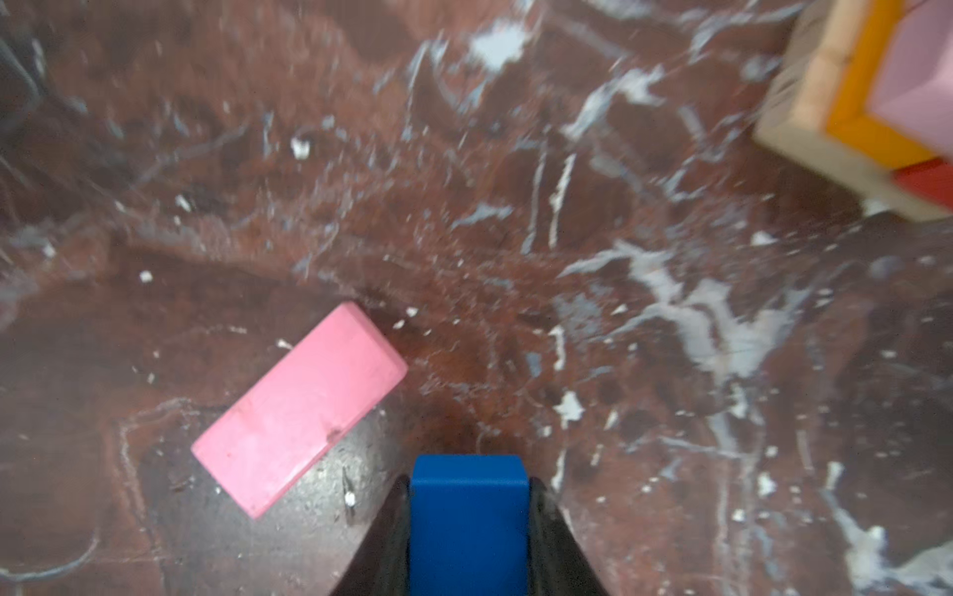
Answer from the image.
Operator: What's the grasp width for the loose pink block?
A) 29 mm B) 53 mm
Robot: A)
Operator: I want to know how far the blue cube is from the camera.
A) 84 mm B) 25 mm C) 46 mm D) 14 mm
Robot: A)
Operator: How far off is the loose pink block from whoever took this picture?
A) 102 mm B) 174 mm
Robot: A)
